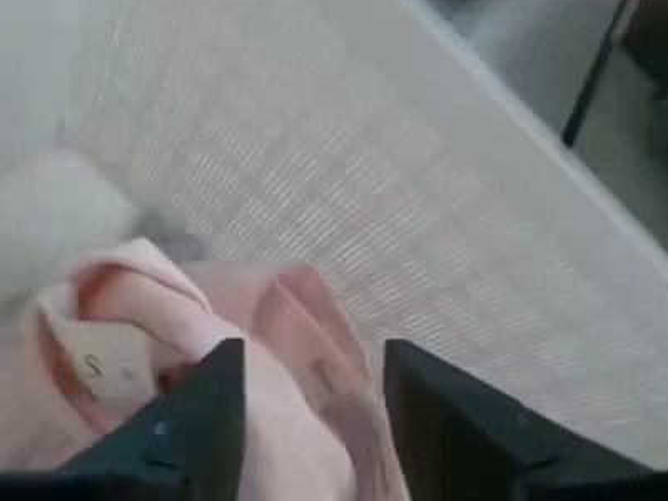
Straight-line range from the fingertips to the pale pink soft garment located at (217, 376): 31 millimeters.
